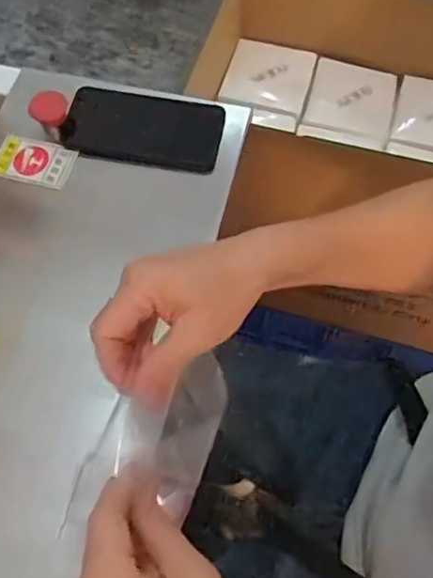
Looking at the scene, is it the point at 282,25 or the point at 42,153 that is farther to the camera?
the point at 282,25

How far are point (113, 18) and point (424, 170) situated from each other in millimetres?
1353

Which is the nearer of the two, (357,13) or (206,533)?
(206,533)

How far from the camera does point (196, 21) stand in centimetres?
166.8

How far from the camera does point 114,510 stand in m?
0.322

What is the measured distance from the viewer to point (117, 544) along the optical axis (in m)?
0.311

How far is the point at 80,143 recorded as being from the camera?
0.617 m

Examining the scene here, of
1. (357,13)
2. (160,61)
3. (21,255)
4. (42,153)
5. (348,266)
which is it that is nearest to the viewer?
(348,266)

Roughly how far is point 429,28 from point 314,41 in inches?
6.23

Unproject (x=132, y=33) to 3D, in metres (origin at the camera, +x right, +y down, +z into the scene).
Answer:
(-0.239, -0.731, 1.696)

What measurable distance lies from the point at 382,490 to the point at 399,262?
267mm

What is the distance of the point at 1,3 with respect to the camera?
5.392 feet

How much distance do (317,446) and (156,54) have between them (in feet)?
4.215

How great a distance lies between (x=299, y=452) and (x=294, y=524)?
75 millimetres

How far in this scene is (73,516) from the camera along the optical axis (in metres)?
0.468

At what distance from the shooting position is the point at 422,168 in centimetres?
64.9

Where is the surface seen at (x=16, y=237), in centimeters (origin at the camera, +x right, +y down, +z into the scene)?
(-23.8, -6.2, 71.9)

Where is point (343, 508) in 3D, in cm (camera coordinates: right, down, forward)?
(12.9, 22.3, 64.2)

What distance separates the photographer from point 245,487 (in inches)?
25.83

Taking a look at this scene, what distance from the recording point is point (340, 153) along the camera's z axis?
0.657 m

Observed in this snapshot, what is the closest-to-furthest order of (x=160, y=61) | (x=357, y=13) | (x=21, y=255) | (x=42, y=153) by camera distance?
1. (x=42, y=153)
2. (x=21, y=255)
3. (x=357, y=13)
4. (x=160, y=61)

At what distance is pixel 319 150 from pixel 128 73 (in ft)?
3.541

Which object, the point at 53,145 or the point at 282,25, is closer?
the point at 53,145
